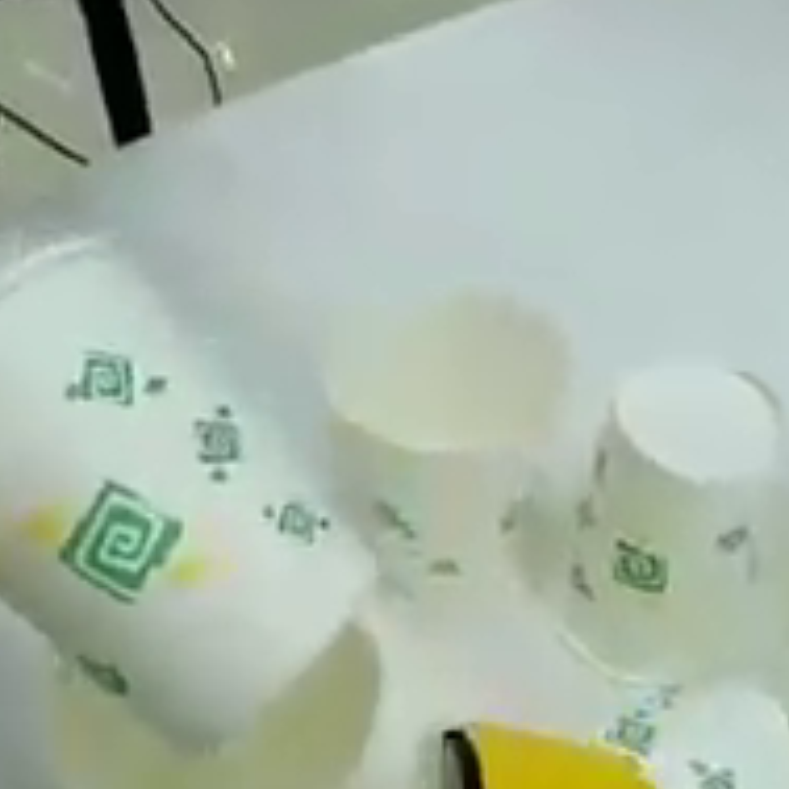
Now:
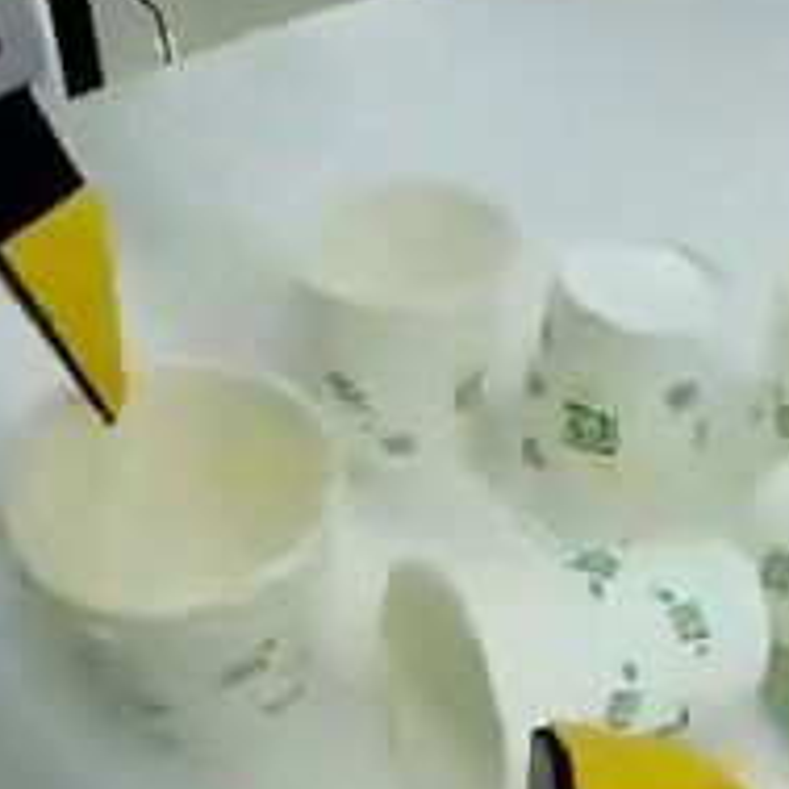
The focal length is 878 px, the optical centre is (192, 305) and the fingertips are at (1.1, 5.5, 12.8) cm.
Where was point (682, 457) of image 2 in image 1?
[731, 593]
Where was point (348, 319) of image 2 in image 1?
[392, 456]
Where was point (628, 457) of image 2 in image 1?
[675, 595]
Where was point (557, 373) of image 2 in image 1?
[609, 509]
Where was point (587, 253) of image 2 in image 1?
[644, 375]
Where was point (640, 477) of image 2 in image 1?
[687, 615]
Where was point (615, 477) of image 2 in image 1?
[662, 613]
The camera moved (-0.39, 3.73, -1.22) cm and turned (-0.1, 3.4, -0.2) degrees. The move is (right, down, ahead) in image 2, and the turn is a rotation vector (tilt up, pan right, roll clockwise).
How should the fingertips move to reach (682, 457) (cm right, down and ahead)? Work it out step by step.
Match in image 1: (731, 593)
Lens distortion: too large to triangulate
Depth ≈ 22.7 cm
Right of the camera ≈ 14.4 cm
Down from the camera ≈ 4.5 cm
From the fingertips = (right, down, depth) - fingertips = (14.4, 4.5, 22.7) - (1.1, 5.5, 12.8) = (13.3, -1.0, 9.9) cm
Is that point where the fingertips would close? no
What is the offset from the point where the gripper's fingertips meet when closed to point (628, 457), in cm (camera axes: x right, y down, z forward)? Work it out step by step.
Match in image 1: (675, 595)
Lens distortion: too large to triangulate
Depth ≈ 22.9 cm
Right of the camera ≈ 12.6 cm
Down from the camera ≈ 4.4 cm
From the fingertips = (right, down, depth) - fingertips = (12.6, 4.4, 22.9) - (1.1, 5.5, 12.8) = (11.5, -1.1, 10.1) cm
Is that point where the fingertips would close? no
